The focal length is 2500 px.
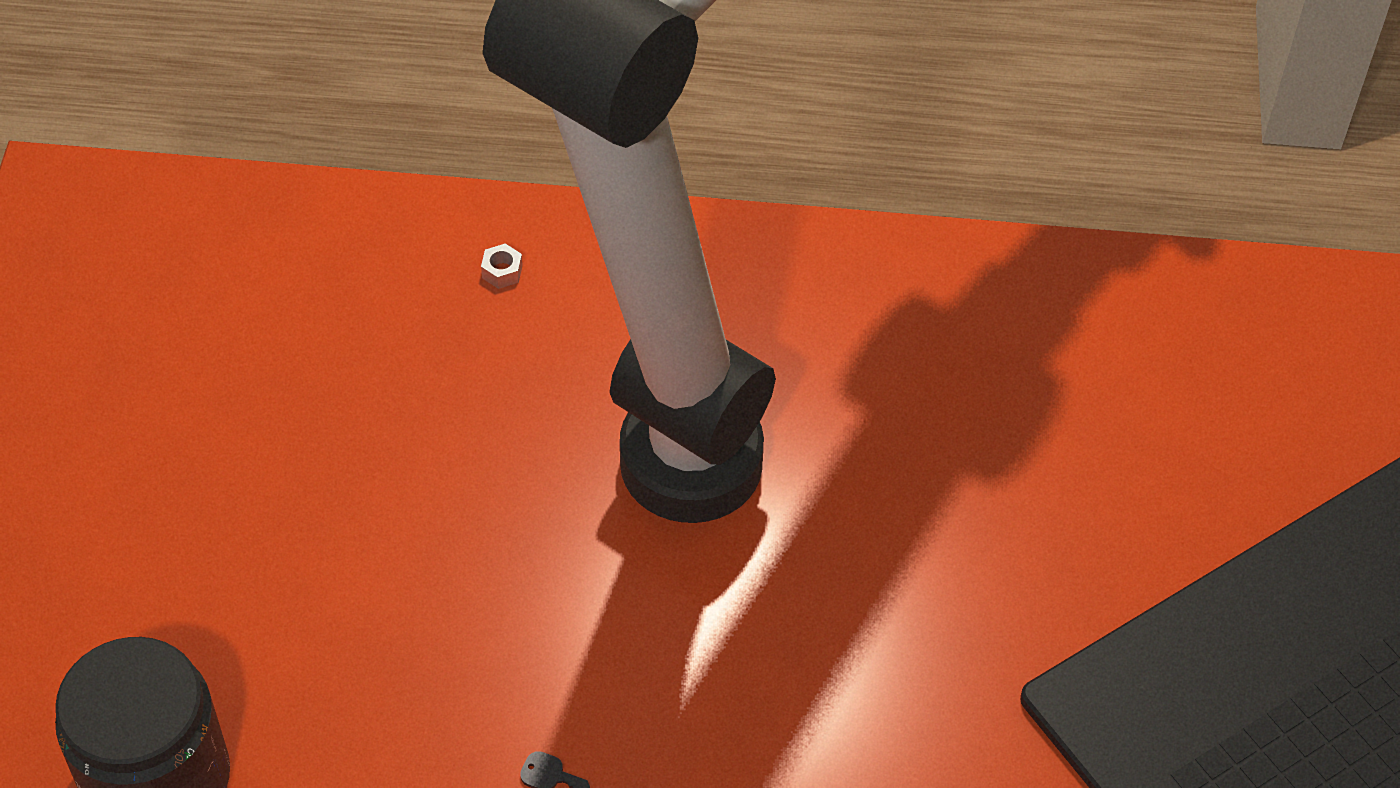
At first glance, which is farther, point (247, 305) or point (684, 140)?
point (684, 140)

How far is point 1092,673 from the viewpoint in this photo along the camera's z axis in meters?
1.541

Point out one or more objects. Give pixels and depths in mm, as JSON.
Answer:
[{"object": "nut", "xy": [499, 257], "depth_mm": 1730}]

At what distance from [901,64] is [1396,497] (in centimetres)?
132.5

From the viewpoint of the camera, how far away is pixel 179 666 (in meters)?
1.434

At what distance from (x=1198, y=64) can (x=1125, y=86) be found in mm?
94

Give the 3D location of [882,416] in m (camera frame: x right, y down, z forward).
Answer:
(0.122, 0.015, 1.665)

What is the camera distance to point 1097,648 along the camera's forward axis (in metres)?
1.552

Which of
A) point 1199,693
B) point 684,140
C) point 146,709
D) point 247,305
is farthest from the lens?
point 684,140

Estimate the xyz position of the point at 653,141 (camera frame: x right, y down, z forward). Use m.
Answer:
(-0.023, -0.127, 1.261)

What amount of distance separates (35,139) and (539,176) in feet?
1.842

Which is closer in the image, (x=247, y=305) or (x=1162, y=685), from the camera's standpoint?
(x=1162, y=685)

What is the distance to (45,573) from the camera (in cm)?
158.7

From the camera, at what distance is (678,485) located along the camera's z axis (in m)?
1.590

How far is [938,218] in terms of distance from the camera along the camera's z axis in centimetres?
176.4

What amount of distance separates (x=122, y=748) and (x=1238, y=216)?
65.12 inches

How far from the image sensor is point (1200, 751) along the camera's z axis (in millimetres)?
1511

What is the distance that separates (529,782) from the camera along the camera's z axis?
150.3 centimetres
